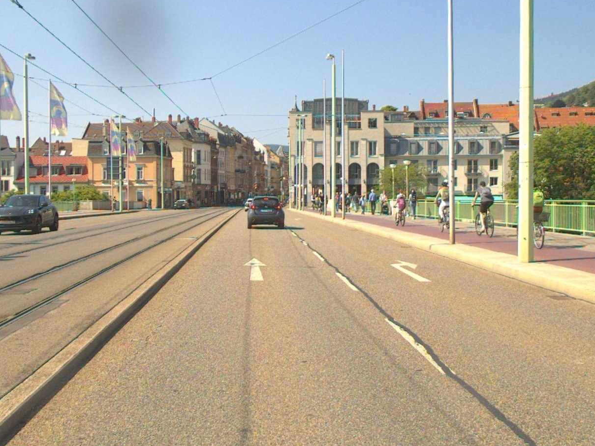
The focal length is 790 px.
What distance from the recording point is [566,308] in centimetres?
1107

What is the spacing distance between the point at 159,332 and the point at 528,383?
13.3ft

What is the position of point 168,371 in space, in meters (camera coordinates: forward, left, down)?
(6.84, 1.11, 1.22)

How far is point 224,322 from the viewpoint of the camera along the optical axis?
9.52 metres

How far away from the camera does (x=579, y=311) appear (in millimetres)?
10829

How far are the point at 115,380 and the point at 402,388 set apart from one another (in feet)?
7.61

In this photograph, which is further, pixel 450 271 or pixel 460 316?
pixel 450 271

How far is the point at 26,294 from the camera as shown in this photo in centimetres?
1140

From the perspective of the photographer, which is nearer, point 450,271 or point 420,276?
point 420,276

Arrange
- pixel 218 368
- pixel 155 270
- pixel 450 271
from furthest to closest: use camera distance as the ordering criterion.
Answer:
pixel 450 271, pixel 155 270, pixel 218 368

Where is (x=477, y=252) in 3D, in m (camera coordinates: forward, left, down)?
(18.58, -4.17, 0.66)

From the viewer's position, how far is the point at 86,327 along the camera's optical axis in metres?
8.45

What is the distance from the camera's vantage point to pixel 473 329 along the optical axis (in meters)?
9.35

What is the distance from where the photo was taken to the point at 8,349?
727 centimetres

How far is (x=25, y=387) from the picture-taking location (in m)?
5.89

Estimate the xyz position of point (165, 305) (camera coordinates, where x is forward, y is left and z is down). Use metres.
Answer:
(10.99, 1.83, 1.08)

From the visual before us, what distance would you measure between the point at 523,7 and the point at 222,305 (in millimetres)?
9272

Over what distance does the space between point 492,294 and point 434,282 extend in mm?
1767

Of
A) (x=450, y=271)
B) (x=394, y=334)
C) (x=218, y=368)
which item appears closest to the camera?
(x=218, y=368)

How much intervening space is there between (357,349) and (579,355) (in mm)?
2159

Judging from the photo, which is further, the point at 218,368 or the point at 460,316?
the point at 460,316

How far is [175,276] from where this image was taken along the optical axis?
1477cm

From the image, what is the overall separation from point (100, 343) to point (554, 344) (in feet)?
15.3
